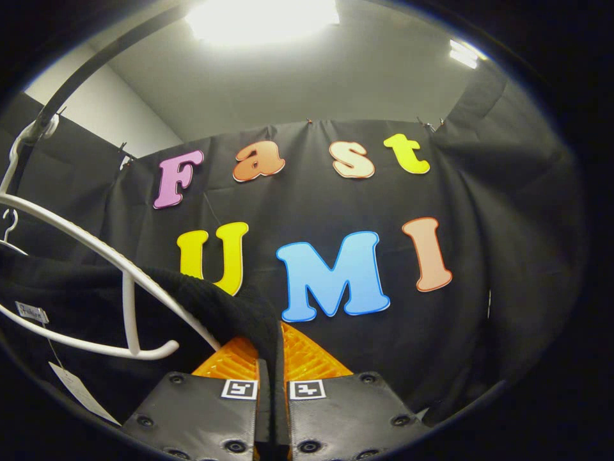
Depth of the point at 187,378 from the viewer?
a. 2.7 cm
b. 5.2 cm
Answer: b
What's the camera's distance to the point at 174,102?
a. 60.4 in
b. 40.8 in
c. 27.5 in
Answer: a
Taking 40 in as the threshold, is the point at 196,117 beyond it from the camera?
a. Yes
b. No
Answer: a
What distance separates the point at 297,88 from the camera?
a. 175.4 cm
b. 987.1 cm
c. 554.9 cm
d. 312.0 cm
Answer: a
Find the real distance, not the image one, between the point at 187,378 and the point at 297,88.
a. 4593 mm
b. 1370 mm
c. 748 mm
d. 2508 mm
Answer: d
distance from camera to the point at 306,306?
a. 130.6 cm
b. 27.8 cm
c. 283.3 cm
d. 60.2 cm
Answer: d
